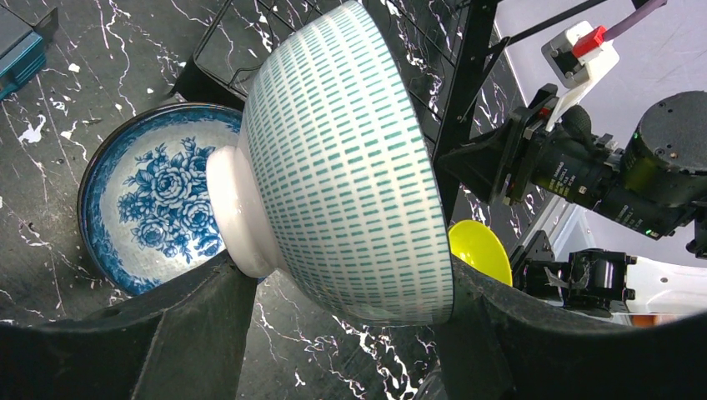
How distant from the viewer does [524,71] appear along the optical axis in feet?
2.22

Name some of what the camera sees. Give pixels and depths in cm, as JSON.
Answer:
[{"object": "green-dashed bowl", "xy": [351, 158], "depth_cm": 8.3}]

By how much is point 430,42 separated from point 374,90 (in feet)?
1.57

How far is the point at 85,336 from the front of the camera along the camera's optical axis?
50mm

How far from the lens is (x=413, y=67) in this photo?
1.564ft

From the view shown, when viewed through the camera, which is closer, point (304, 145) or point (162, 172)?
point (304, 145)

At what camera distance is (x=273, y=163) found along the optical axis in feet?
0.30

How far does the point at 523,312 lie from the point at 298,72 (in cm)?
7.7

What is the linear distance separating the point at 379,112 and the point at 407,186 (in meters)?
0.02

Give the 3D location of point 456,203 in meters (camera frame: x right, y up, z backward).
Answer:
(0.153, 0.000, -0.504)

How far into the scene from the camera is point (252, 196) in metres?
0.10

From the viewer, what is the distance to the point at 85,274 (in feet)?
0.81

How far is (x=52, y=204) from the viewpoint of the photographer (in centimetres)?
23.9

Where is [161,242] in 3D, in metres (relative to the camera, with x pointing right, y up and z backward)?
(-0.119, -0.025, -0.229)

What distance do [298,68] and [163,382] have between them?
7.8cm

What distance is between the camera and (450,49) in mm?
532

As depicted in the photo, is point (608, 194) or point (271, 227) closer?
point (271, 227)

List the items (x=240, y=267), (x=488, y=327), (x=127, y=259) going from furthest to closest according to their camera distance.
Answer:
(x=127, y=259), (x=240, y=267), (x=488, y=327)
